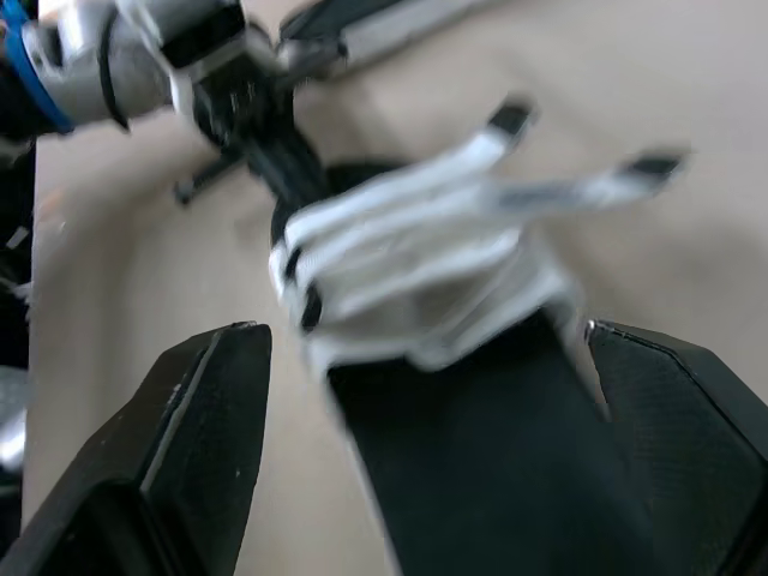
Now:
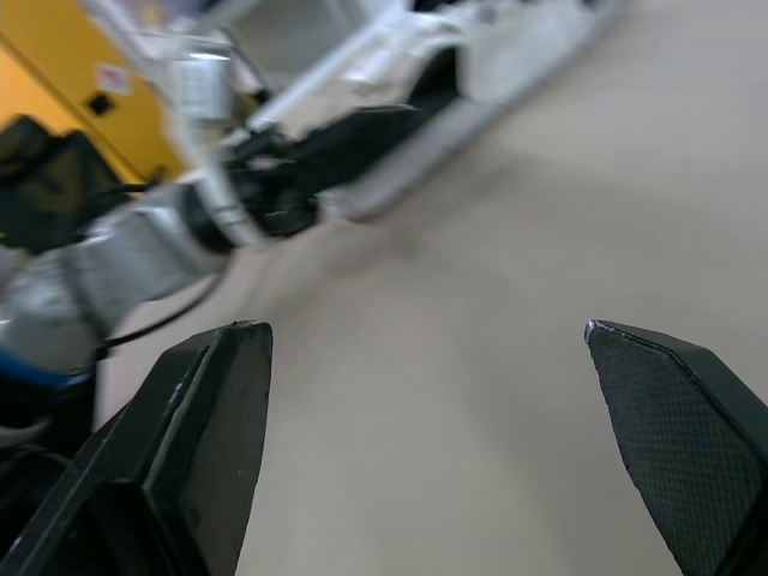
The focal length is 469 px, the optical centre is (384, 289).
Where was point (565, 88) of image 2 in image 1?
[545, 19]
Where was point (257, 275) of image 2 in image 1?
hidden
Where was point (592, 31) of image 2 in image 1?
out of view
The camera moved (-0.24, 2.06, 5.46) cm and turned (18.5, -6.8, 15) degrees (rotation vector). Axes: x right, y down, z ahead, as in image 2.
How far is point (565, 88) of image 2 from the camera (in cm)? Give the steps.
In image 1: (545, 19)
Lens distortion: small
With the camera's turn undone = (545, 19) rotated by (-18.5, 6.8, -15) degrees = (533, 152)
Shift in y = 152 − 88 = 64 px
Pixels from centre = 152 − 289 = -137 px
Depth = (focal length × move down − pixels from centre × move ahead) ÷ shift = (469 × 2.06 − (-137) × 5.46) ÷ 64 = (966.14 − (-748.02)) ÷ 64 = 1714.16 ÷ 64 = 26.8 cm
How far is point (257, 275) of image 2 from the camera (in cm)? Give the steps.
In image 1: hidden, so can't triangulate
Estimated depth ≈ 32.8 cm
